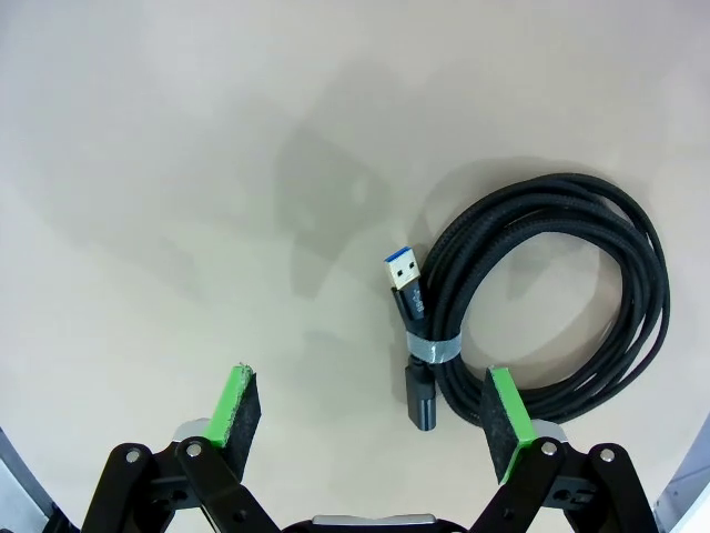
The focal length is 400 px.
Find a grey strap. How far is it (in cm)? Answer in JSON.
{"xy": [435, 352], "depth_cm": 16.0}
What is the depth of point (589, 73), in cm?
13.0
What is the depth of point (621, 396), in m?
0.20
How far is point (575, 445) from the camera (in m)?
0.21
